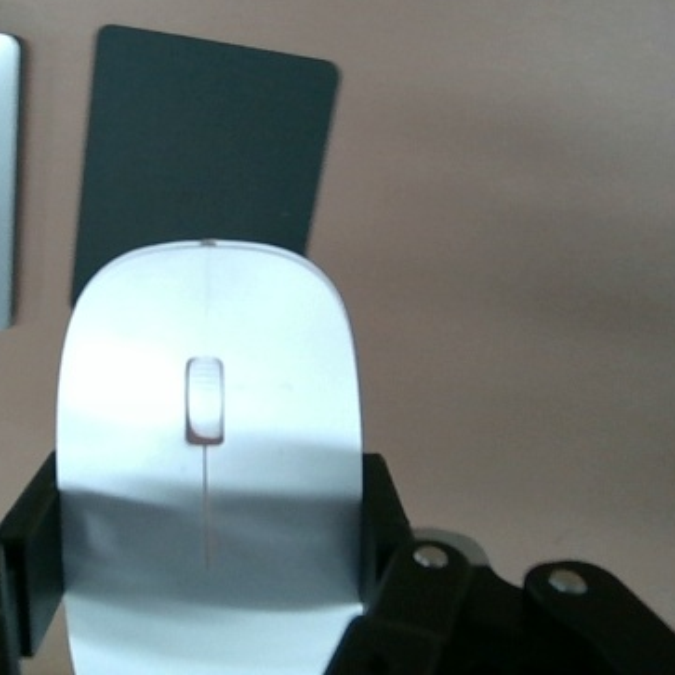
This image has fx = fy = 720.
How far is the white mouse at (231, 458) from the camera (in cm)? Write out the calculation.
Physical size ~ 5.7 cm
Endpoints: (58, 458), (359, 458)
Size in pixels = 359 - 58 = 301 px
Depth = focal length * physical size / size in pixels = 720 * 5.7 / 301 = 13.6 cm
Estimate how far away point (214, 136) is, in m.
0.488
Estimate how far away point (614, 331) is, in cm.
52.1
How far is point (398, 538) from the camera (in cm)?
12.2
